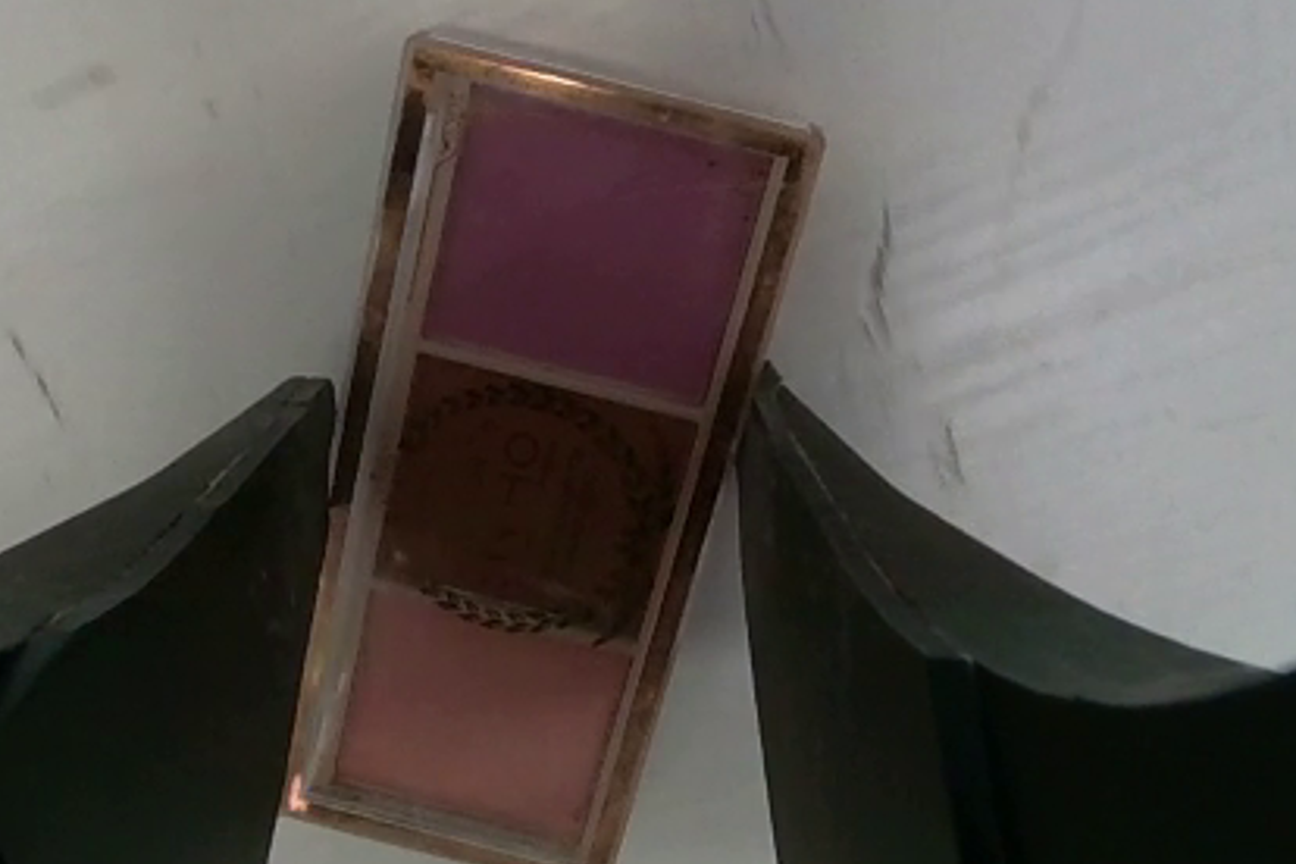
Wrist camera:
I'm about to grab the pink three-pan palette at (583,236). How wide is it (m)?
~0.046 m

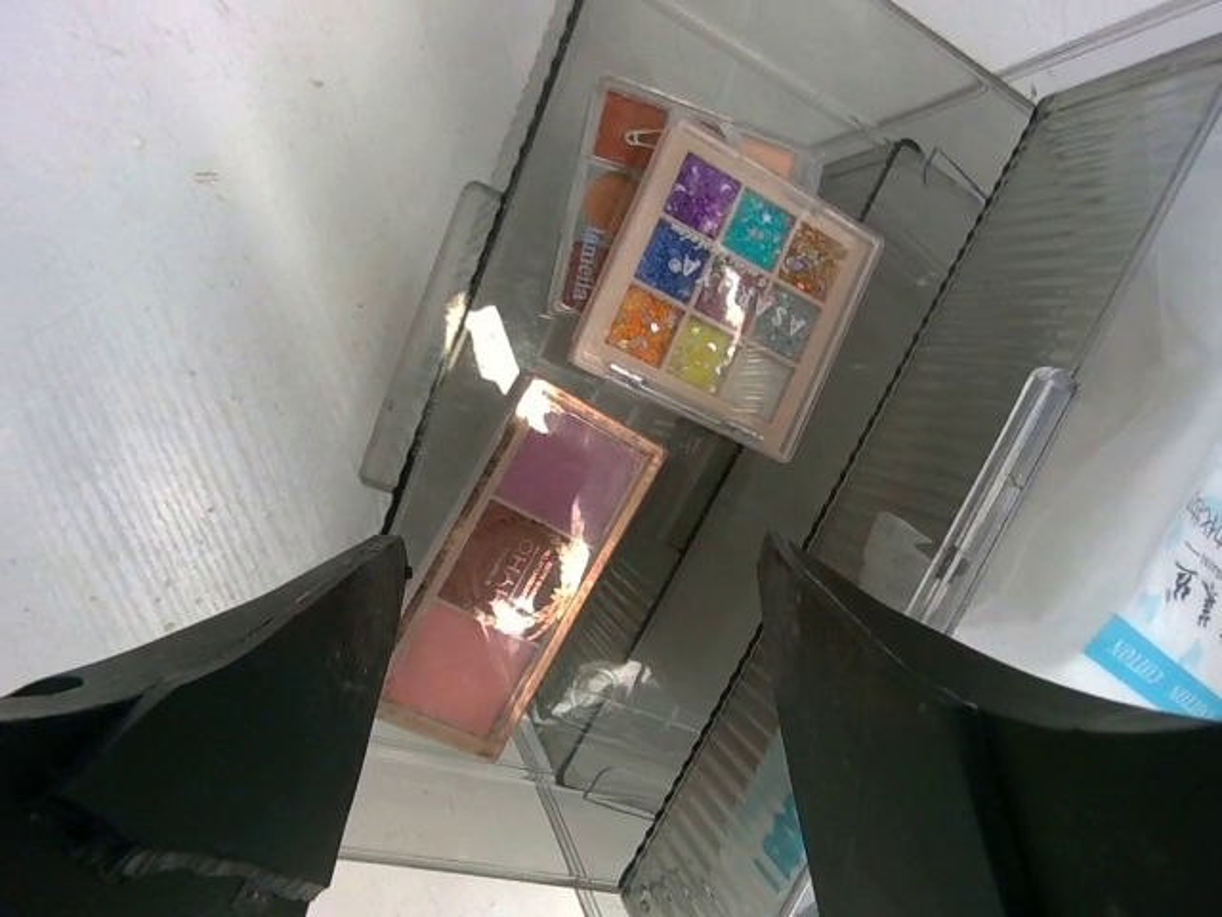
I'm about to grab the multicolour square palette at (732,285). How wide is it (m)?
~0.070 m

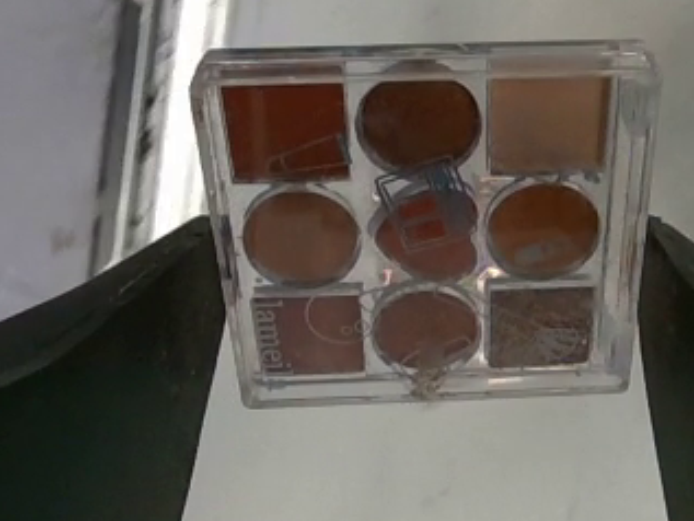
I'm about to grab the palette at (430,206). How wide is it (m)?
~0.068 m

